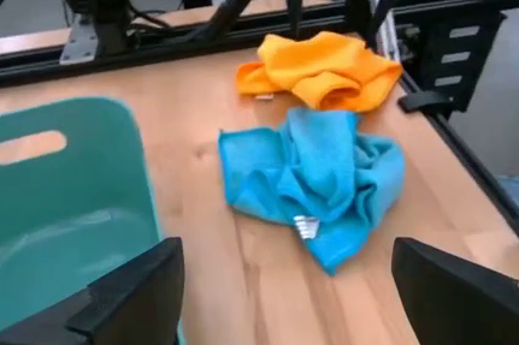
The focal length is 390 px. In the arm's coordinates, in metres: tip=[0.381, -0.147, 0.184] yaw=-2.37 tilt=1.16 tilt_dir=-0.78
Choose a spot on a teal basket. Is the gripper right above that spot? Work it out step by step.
Teal basket: at (0, 239)
Where the gripper would land: below the picture
Gap right in the picture ≈ -0.253 m
Gap up in the picture ≈ 0.161 m
Picture right, in the arm's axes = (cos(yaw), sin(yaw)) = (cos(-2.37), sin(-2.37)) = (-0.717, -0.697)
Picture up, in the arm's axes = (-sin(yaw), cos(yaw)) = (0.697, -0.717)
Move = gap right * picture right + gap up * picture up = -0.253 * (-0.717, -0.697) + 0.161 * (0.697, -0.717) = (0.294, 0.061) m
New position = tip + move = (0.381, -0.147) + (0.294, 0.061) = (0.675, -0.086) m
Distance to move = sqrt(0.294^2 + 0.061^2) = 0.300 m
Lined up (within 0.02 m)? 0.300 >= 0.02, so no
